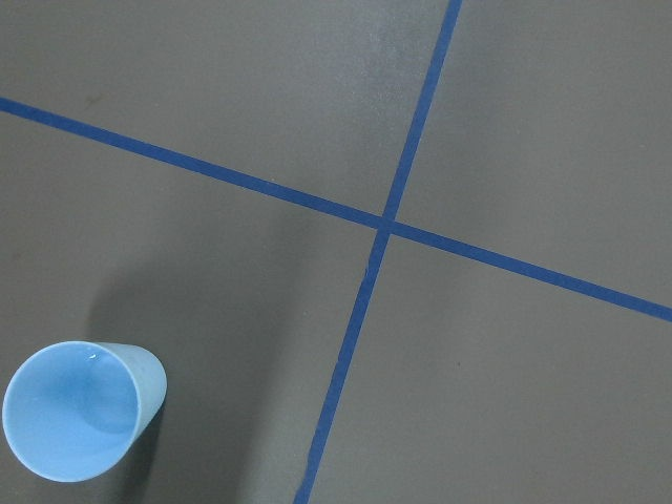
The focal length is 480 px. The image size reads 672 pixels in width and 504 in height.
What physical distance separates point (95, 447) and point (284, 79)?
29.5 centimetres

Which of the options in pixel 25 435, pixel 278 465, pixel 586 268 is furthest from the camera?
pixel 586 268

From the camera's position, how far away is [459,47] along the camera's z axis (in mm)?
392

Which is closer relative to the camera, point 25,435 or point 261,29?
point 25,435

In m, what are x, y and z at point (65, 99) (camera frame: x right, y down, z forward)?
(-0.209, -0.116, 0.372)

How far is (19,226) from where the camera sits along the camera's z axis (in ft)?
1.187

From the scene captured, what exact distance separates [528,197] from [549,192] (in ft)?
0.059

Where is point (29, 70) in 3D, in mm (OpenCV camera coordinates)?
(-237, -139, 373)

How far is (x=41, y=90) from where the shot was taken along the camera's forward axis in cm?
37.2

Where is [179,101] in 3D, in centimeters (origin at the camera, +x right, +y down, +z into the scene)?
(-12.2, -11.6, 37.7)

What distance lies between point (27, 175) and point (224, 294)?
17.4 cm

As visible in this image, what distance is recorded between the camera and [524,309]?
1.233 ft

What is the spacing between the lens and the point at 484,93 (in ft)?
1.279

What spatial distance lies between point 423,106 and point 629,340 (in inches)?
9.64

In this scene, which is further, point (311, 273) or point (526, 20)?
point (526, 20)

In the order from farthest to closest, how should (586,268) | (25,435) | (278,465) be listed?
1. (586,268)
2. (278,465)
3. (25,435)

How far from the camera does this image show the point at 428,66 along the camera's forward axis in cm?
39.0

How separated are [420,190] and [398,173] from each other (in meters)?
0.022

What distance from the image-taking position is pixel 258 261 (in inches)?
14.52

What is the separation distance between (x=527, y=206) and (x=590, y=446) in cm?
19.0

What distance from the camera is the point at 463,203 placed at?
38.1cm

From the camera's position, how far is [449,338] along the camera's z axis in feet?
1.217
